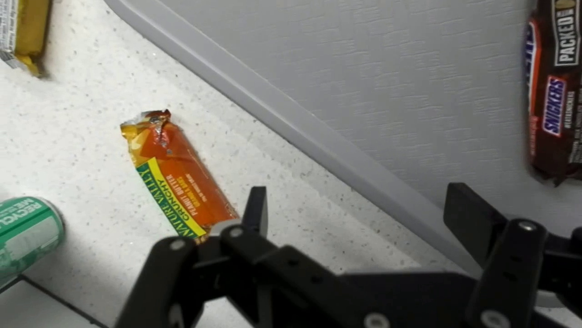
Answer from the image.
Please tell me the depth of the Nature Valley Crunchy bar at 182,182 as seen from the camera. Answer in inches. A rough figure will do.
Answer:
9 inches
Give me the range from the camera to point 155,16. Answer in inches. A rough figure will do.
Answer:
9 inches
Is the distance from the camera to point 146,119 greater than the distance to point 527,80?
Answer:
yes
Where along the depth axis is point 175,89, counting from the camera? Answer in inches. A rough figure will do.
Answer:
10 inches
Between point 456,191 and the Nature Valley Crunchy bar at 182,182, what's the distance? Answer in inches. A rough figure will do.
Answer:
7 inches
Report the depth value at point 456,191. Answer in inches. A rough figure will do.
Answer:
6 inches
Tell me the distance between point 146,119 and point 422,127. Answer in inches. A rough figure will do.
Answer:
7 inches
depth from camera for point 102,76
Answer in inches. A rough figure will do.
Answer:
10 inches
